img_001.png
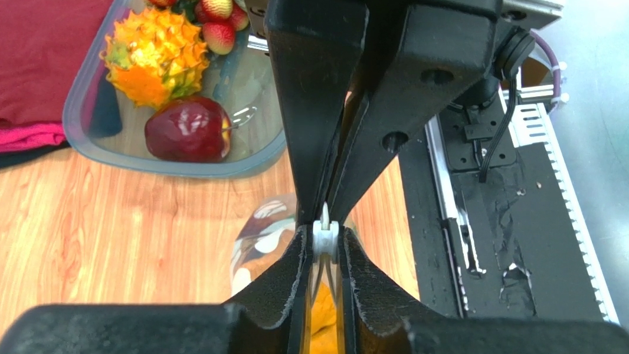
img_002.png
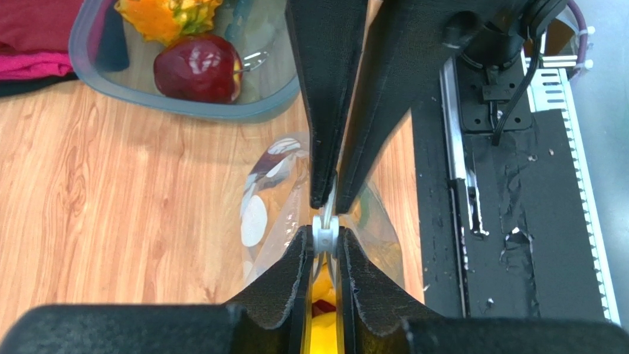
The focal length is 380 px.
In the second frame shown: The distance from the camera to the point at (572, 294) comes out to 0.33 metres.
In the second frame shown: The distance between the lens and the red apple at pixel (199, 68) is 0.38 metres.
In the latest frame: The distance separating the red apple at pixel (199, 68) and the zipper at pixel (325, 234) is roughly 0.29 metres.
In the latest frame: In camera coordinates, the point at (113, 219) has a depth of 0.41 metres.
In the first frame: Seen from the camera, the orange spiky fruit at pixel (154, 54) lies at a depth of 0.39 metres.
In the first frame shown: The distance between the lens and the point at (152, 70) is 0.39 metres.
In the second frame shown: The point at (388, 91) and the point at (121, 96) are 0.33 metres apart.
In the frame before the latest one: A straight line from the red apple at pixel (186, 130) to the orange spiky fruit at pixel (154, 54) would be 0.08 metres long.
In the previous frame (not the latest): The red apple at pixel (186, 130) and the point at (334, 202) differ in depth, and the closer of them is the point at (334, 202).
